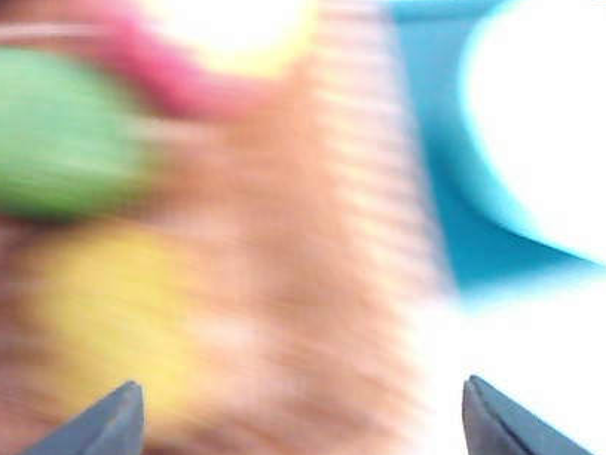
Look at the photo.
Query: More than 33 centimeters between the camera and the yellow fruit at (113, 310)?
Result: Nope
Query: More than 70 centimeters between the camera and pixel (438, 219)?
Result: Nope
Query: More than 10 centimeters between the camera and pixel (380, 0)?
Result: Yep
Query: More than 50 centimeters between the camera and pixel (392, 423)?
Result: Nope
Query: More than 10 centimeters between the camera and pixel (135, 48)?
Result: Yep
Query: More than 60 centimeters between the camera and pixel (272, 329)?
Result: Nope
